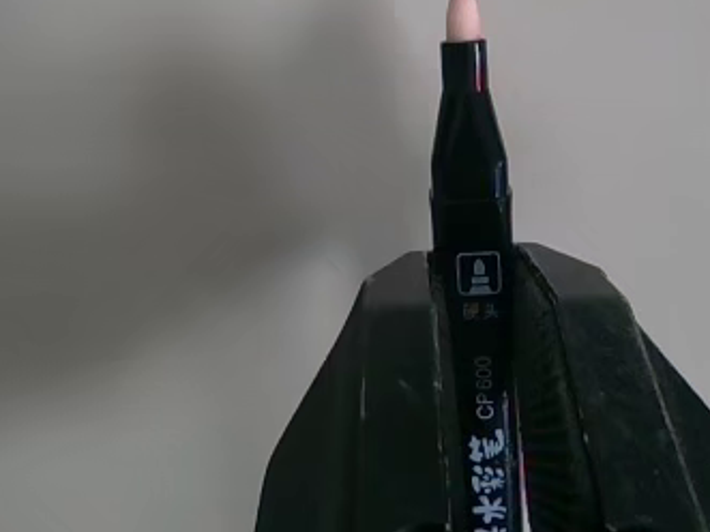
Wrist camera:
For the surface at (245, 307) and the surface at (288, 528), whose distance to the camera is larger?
For the surface at (245, 307) versus the surface at (288, 528), the deeper object is the surface at (245, 307).
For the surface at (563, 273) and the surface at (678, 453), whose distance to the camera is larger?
For the surface at (563, 273) versus the surface at (678, 453), the deeper object is the surface at (563, 273).
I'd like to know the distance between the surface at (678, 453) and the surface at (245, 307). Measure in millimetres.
The straight-line distance between the surface at (678, 453) and the surface at (245, 307) is 61 mm.
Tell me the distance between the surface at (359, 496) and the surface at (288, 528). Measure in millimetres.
The estimated distance from the surface at (288, 528) to the surface at (359, 496) is 6 mm.
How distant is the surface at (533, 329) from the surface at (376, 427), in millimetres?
The Euclidean distance from the surface at (376, 427) to the surface at (533, 329) measures 23 mm.
